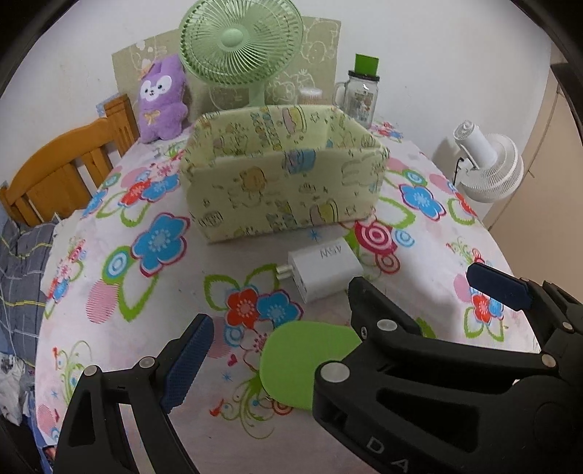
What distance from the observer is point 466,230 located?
0.877ft

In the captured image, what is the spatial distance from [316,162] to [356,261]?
0.304 feet

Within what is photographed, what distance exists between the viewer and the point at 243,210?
0.664ft

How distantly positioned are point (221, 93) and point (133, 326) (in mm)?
557

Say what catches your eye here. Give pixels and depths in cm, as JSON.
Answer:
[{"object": "fabric storage box", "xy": [281, 182], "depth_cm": 18.3}]

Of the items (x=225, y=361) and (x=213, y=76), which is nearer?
(x=225, y=361)

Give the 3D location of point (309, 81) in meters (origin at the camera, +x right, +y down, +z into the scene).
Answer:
(0.041, -0.454, 0.456)

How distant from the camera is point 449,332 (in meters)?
0.179

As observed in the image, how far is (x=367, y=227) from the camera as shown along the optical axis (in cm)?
25.8

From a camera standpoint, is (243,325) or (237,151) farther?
(237,151)

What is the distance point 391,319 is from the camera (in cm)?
7.6

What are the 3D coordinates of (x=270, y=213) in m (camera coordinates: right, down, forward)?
(-0.023, -0.040, 0.213)

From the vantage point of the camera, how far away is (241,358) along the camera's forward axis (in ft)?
0.545

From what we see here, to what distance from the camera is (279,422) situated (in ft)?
0.447

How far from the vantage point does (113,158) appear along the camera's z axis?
485 mm

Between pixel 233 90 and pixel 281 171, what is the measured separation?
46.9 centimetres

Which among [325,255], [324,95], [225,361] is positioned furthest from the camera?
[324,95]

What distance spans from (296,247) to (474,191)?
0.687 m
